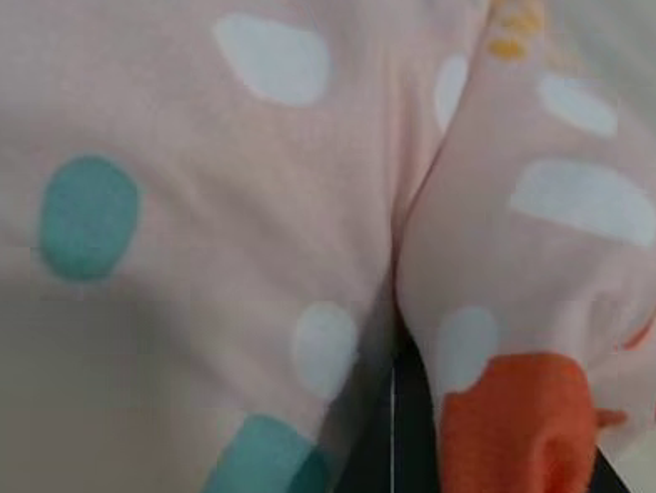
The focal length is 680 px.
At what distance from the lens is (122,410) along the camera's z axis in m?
0.08

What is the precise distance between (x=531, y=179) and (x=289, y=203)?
0.110ft

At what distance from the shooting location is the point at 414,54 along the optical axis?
0.356 feet

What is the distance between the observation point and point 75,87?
0.273 feet

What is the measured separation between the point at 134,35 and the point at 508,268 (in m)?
0.06

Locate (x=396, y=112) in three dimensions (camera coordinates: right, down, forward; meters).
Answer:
(0.010, -0.020, 0.103)

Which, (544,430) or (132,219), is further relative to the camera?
(132,219)

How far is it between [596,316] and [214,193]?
4.9cm

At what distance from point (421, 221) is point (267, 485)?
1.61 inches

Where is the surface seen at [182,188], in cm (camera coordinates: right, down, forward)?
(-1.8, -0.7, 8.5)

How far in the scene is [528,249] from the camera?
0.08 m

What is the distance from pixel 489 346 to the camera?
0.235 feet

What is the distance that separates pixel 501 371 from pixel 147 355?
4.0 cm

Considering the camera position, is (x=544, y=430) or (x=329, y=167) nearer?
(x=544, y=430)

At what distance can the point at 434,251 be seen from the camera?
90 mm

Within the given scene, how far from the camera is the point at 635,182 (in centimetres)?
9.0

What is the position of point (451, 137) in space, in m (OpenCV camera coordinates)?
(0.019, -0.017, 0.102)

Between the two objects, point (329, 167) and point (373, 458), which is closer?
point (373, 458)

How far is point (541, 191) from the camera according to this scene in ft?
0.29

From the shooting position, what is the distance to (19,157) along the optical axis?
0.08 meters
